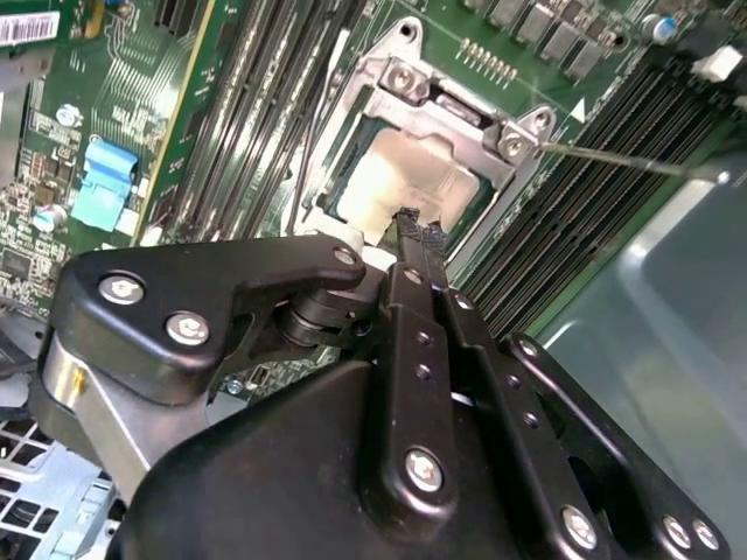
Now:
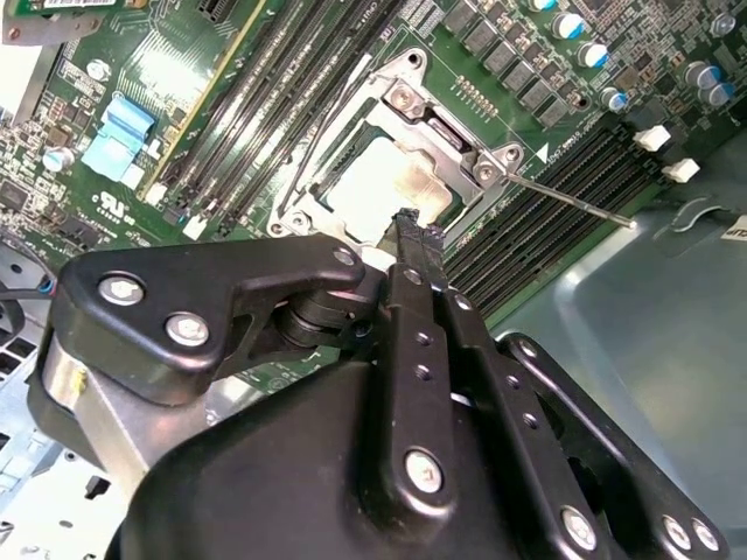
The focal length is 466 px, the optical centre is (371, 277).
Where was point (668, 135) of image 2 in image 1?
[738, 57]
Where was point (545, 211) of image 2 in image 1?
[593, 179]
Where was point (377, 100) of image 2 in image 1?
[373, 87]
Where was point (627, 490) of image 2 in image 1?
on the gripper
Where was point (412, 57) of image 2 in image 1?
[404, 29]
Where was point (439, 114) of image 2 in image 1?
[447, 90]
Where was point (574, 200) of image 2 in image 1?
[627, 158]
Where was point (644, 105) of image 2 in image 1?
[700, 27]
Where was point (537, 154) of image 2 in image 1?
[572, 114]
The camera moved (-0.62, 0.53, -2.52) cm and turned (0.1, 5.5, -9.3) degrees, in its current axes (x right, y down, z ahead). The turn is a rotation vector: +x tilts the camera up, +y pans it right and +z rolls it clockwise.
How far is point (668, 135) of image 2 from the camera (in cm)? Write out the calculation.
Match in image 1: (738, 57)
Lens distortion: small
Corrected for the turn = (738, 57) rotated by (-0.1, -5.5, 9.3) degrees = (698, 128)
Disparity in x = 698 − 668 = 30 px
Pixels from centre = 698 − 371 = 327 px
Depth = (focal length × move right − pixels from centre × move ahead) ÷ disparity = (466 × (-0.62) − 327 × (-2.52)) ÷ 30 = (-288.92 − (-824.04)) ÷ 30 = 535.12 ÷ 30 = 17.8 cm
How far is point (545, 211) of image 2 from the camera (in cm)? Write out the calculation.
Match in image 1: (593, 179)
Lens distortion: small
Corrected for the turn = (593, 179) rotated by (-0.1, -5.5, 9.3) degrees = (553, 216)
Disparity in x = 553 − 545 = 8 px, too small to triangulate
Depth ≈ 20.5 cm
